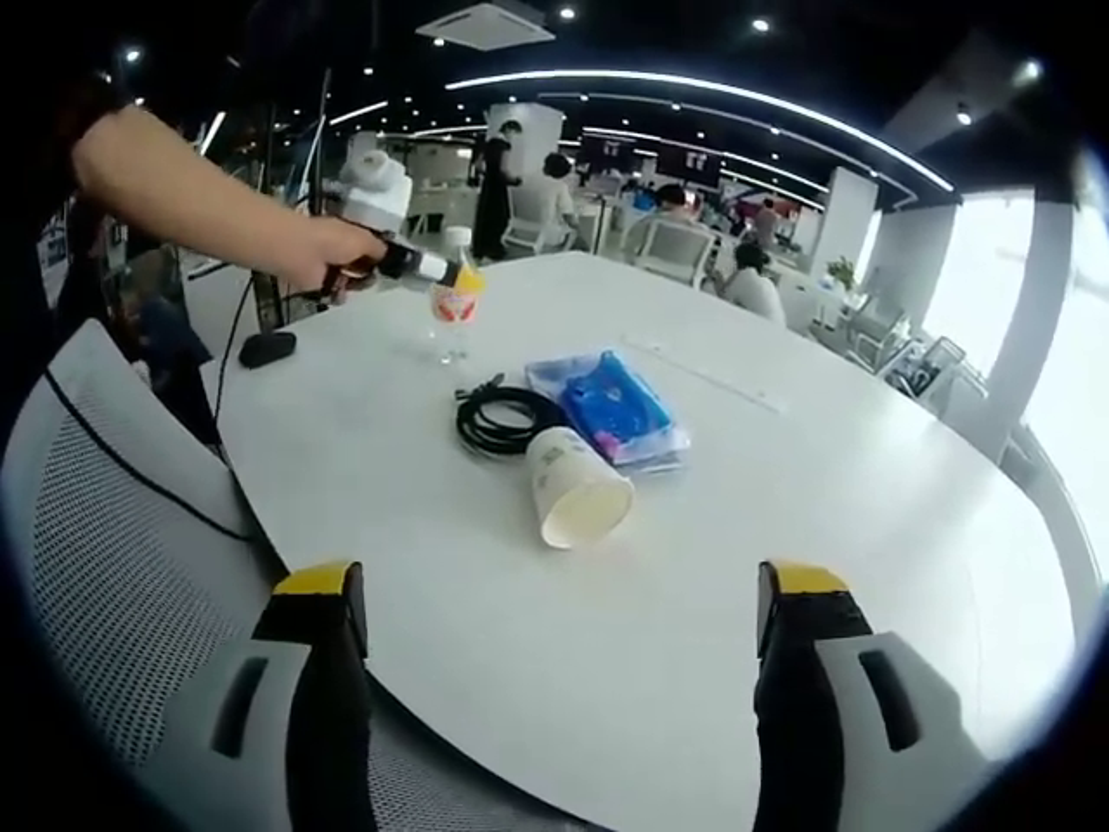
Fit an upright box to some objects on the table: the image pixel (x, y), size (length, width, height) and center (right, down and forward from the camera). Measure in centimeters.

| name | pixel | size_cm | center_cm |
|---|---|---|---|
| white paper cup | [579, 498] | [7.8, 6.7, 6.6] | [1.4, 5.7, 28.4] |

